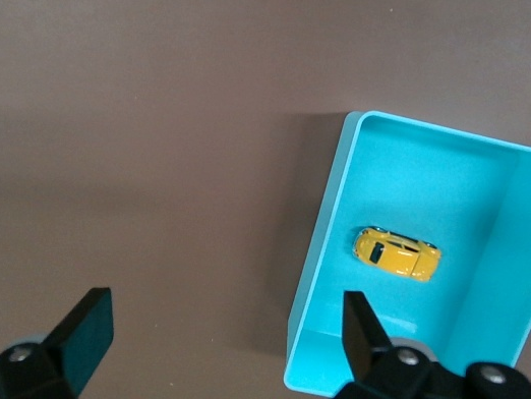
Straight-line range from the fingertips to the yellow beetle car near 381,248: 34.9 cm.
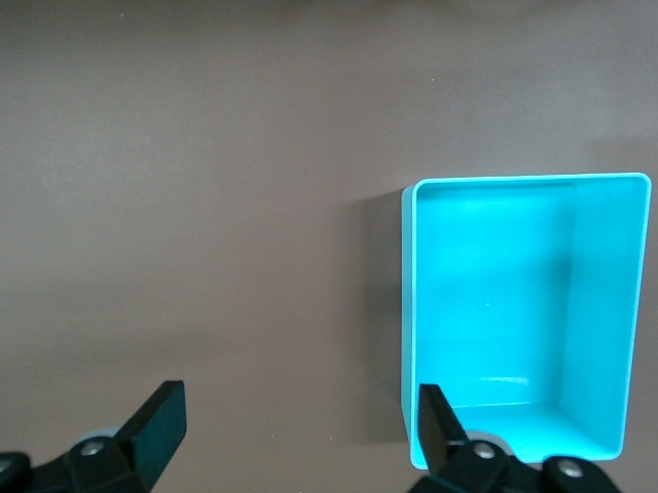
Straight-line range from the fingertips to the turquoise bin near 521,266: 42.7 cm.
